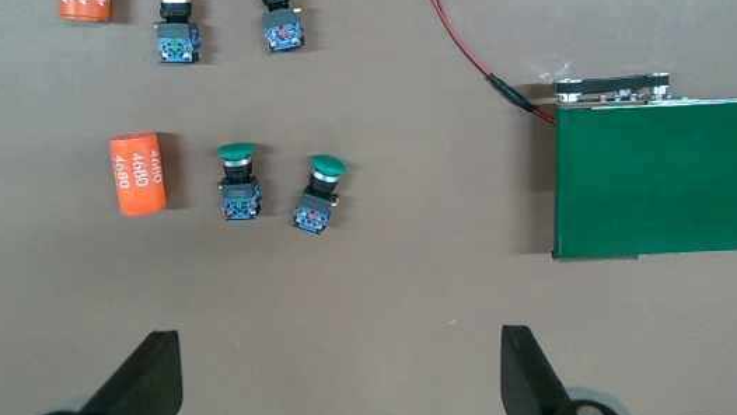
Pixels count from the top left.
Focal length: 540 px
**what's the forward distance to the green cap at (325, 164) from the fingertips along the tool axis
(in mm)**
402 mm

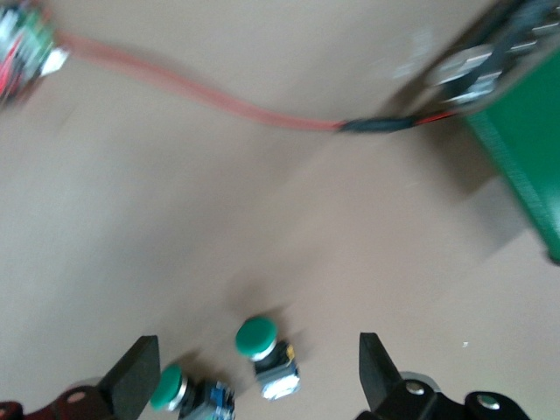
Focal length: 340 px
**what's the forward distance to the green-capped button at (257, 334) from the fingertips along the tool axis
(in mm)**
130 mm

